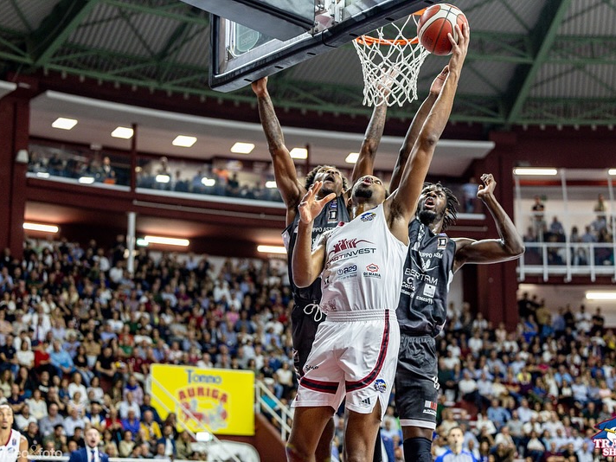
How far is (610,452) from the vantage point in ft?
12.9

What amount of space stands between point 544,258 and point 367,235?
25086mm

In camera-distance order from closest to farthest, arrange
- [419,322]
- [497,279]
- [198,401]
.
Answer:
[419,322]
[198,401]
[497,279]

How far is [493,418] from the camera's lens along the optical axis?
21.7 m

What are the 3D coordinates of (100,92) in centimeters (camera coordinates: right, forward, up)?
(-642, 2787, 430)

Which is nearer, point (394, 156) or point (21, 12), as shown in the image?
point (21, 12)

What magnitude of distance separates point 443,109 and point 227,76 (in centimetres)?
194

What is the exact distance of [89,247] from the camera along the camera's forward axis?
2717 cm

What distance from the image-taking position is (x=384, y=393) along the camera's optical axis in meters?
6.13

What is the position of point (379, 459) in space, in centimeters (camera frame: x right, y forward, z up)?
(58, 726, -185)

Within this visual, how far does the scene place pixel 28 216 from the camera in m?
29.1

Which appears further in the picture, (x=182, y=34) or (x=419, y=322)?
(x=182, y=34)

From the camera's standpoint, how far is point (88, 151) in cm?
2683

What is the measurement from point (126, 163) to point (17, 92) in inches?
149

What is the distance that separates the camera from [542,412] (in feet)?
71.7

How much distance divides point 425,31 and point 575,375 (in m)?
19.4

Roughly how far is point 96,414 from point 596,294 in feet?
71.4

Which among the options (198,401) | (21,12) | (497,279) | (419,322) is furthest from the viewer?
(497,279)

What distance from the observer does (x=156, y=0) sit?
82.7 ft

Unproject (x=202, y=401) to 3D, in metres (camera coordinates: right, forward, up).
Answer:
(-2.38, 20.23, -3.82)

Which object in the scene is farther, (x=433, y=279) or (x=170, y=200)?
(x=170, y=200)

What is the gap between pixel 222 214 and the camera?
1160 inches

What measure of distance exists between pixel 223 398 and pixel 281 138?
13.8 meters
